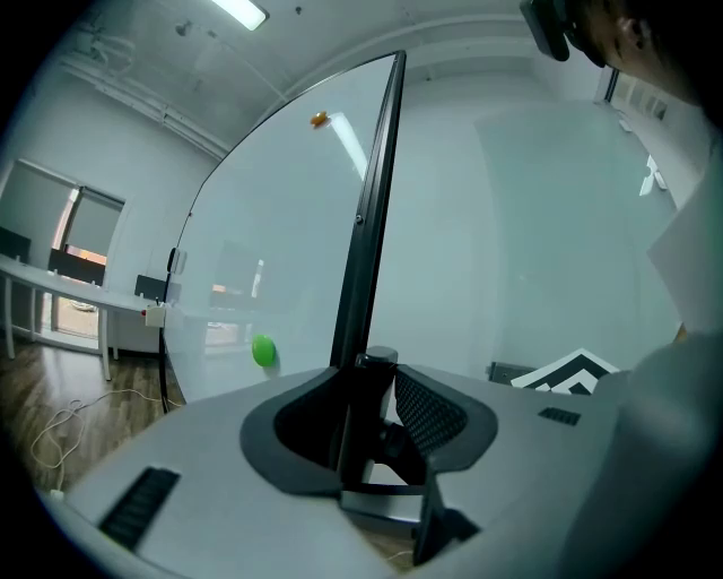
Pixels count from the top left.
Give me the range from the camera to point (486, 163).
[A] 66.2 cm
[B] 134.4 cm
A
What depth would a depth sensor at the camera report for point (416, 240)?
[A] 203.4 cm
[B] 127.2 cm
[C] 79.6 cm
[D] 49.8 cm
C
Give the range difference of point (438, 176) relative to point (470, 301).
[A] 61.2 cm
[B] 32.1 cm
[C] 16.9 cm
C
99 cm: is point (442, 336) farther than that from the camera?
[A] Yes
[B] No
B
